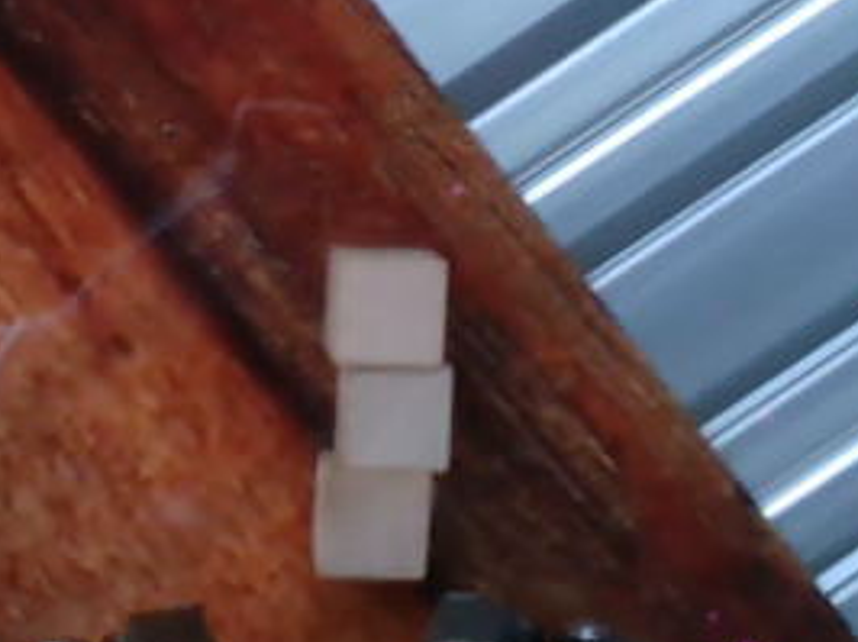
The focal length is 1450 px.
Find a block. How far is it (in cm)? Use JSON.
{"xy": [388, 282], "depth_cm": 26.3}
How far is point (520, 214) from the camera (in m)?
0.285
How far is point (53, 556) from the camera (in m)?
0.280
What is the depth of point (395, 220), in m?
0.282
